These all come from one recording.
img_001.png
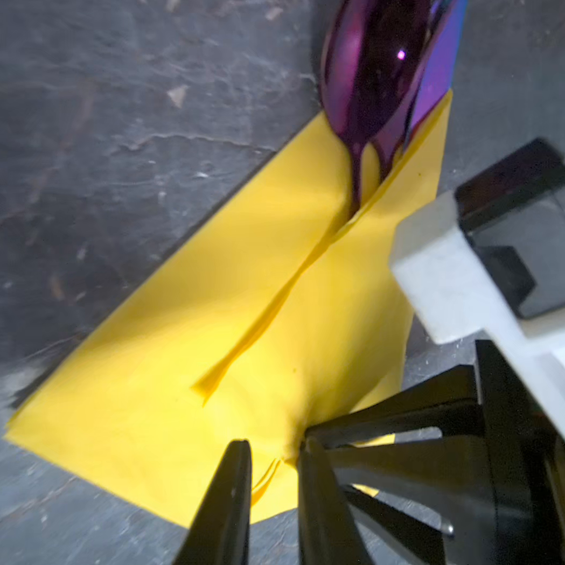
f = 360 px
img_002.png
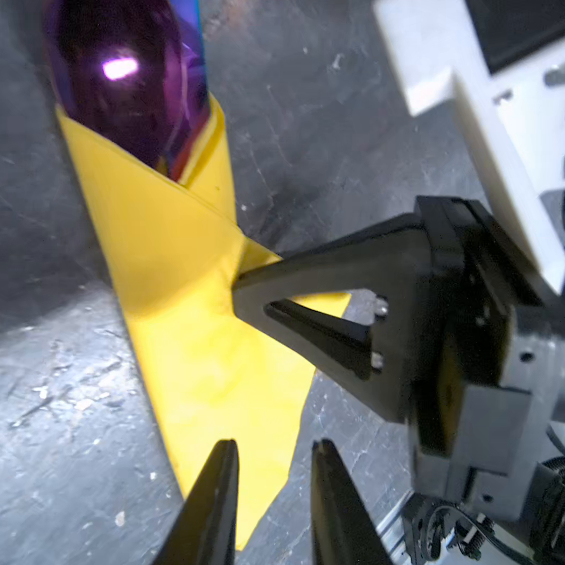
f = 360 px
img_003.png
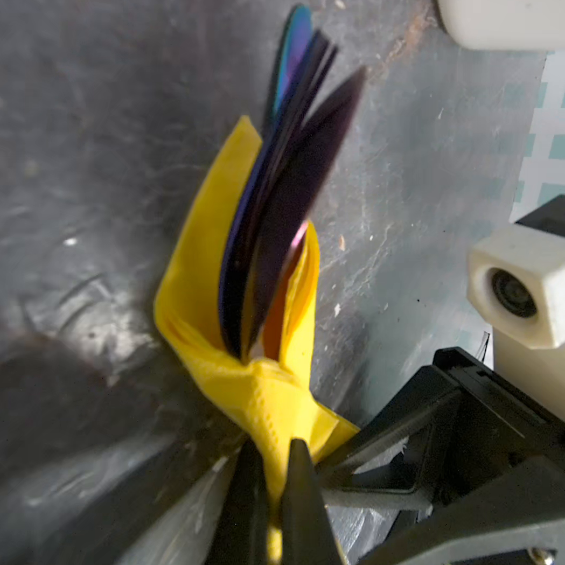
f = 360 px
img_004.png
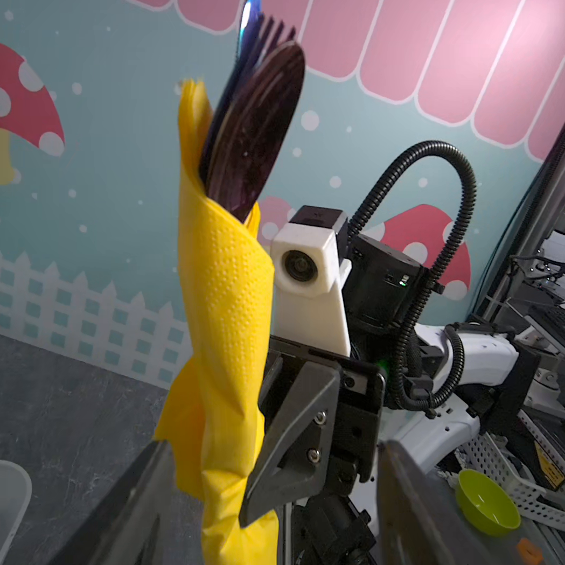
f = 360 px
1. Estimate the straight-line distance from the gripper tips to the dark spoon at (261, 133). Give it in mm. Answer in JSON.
{"estimate_mm": 82}
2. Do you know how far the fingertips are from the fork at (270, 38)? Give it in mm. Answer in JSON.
{"estimate_mm": 104}
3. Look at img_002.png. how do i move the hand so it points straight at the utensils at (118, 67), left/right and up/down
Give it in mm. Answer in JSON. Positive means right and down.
{"right_mm": -41, "down_mm": -87}
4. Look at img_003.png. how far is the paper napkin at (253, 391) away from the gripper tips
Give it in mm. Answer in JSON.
{"estimate_mm": 28}
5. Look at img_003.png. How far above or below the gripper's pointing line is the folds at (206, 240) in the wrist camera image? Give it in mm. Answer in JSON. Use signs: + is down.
{"down_mm": -56}
